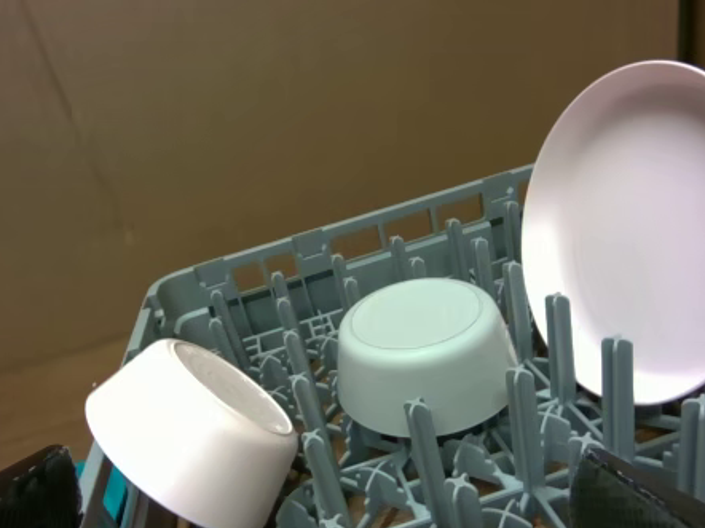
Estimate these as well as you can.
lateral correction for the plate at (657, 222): Right.
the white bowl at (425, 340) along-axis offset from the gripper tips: 17.6 centimetres.
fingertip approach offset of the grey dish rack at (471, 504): 7.8 centimetres.
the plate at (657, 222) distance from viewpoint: 28.9 centimetres.
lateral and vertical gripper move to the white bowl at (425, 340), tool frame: 5.5 centimetres right; 7.5 centimetres down.
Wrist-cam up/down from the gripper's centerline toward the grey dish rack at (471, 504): Down.
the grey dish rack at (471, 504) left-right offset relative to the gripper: 5.8 centimetres right.
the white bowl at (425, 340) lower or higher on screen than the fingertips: Higher.
